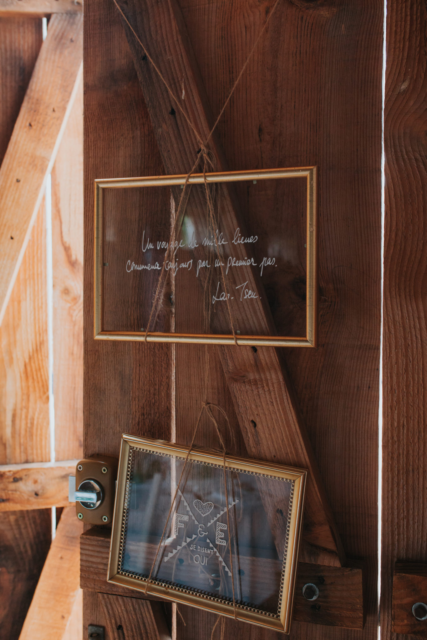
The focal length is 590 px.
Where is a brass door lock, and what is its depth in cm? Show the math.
Pixel: (94, 489)
Edges: (91, 523), (97, 456)
Apparent size = sqrt((97 - 91)^2 + (523 - 456)^2) = 67 px
Real size: about 10.2 cm
Depth = focal length * real size / apparent size = 590 * 10.2 / 67 = 89.8 cm
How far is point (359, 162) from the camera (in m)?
0.782
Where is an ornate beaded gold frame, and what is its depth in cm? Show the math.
Pixel: (196, 595)
Edges: (119, 474), (294, 585)
Apparent size = sqrt((294 - 119)^2 + (585 - 474)^2) = 207 px
Real size: about 27.7 cm
Depth = focal length * real size / apparent size = 590 * 27.7 / 207 = 79.0 cm
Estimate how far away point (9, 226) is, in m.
1.239
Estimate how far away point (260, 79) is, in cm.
81.3
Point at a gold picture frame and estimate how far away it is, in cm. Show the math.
Pixel: (211, 337)
Edges: (94, 262), (317, 258)
Apparent size = sqrt((317 - 94)^2 + (262 - 258)^2) = 223 px
Real size: about 28.7 cm
Depth = focal length * real size / apparent size = 590 * 28.7 / 223 = 75.9 cm
